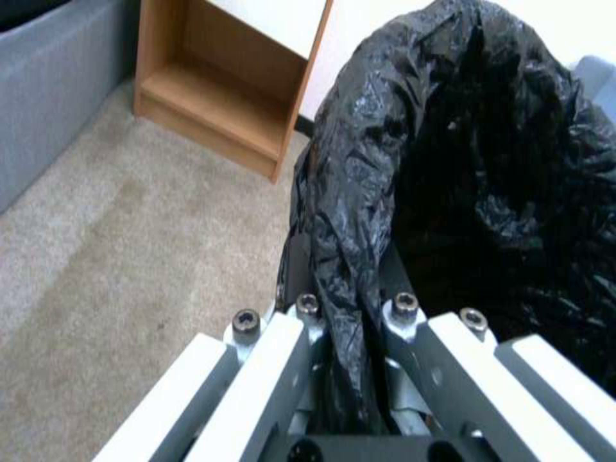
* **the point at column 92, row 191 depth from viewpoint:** 602 mm
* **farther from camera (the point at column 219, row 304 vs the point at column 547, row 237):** the point at column 219, row 304
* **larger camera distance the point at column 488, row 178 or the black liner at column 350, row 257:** the point at column 488, row 178
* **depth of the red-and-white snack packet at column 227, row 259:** no red-and-white snack packet in view
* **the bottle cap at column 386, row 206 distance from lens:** not in frame
